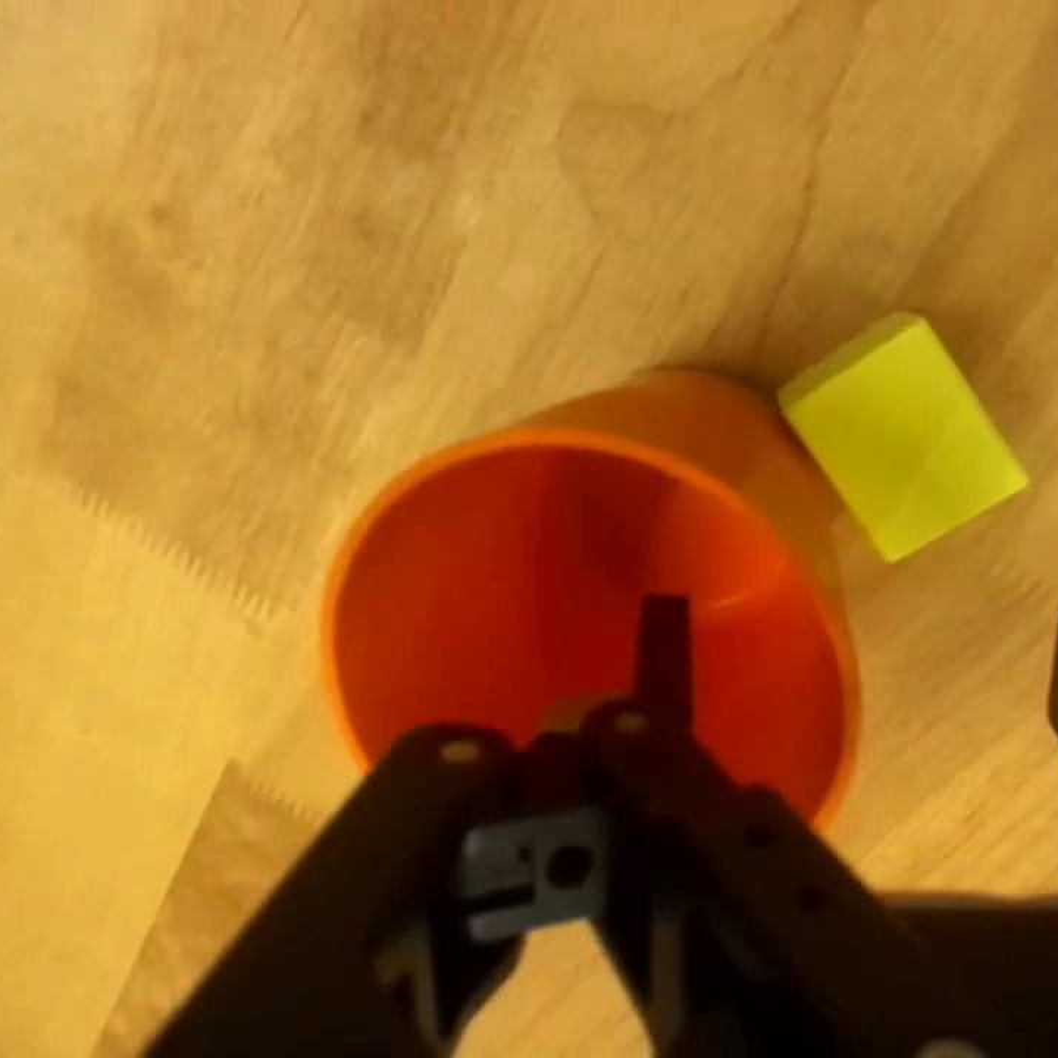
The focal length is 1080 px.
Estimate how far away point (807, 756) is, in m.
0.17
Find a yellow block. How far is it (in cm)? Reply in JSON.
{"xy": [907, 437], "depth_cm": 18.4}
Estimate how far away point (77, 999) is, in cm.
33.1
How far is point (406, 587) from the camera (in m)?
0.17
